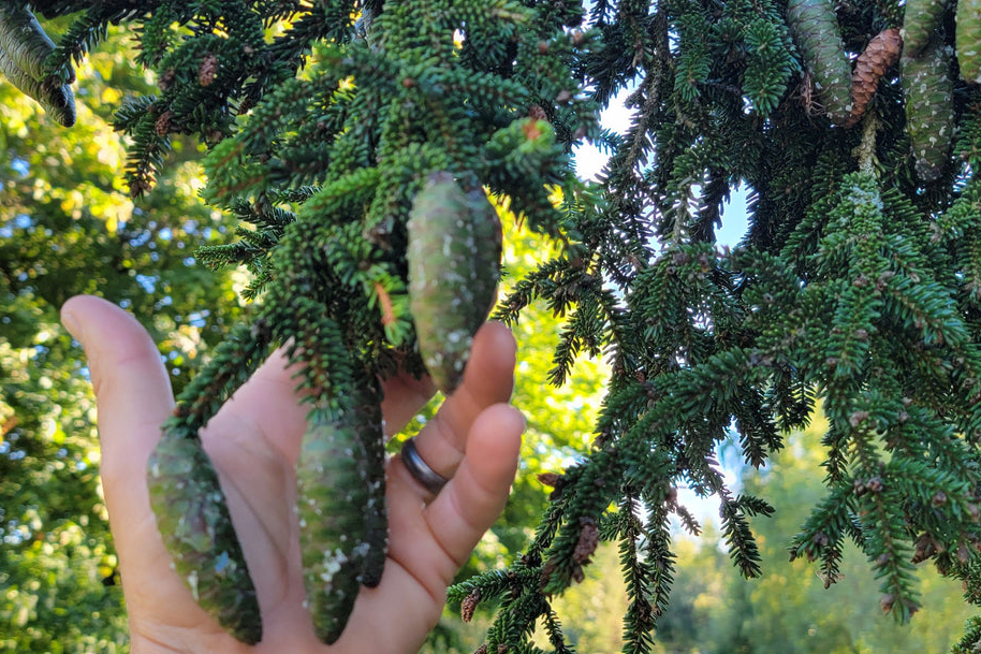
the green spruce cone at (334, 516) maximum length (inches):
3
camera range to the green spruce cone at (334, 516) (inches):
12
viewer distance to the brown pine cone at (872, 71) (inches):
21
